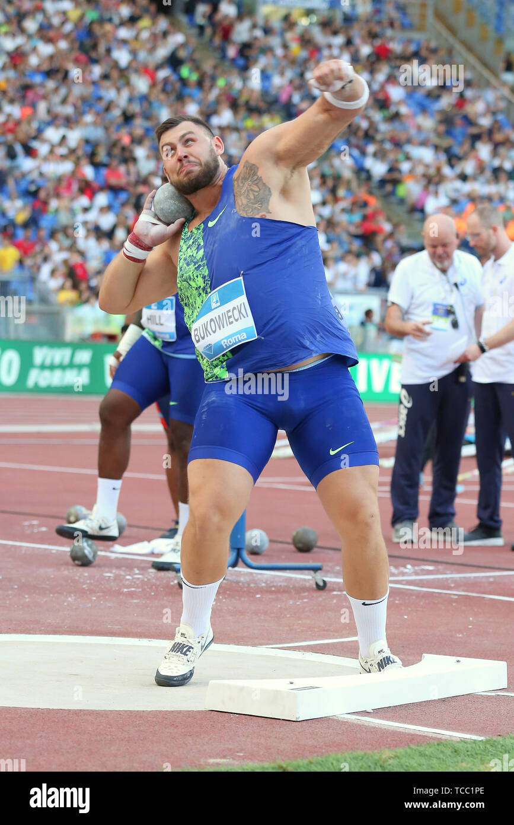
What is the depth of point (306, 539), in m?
16.55
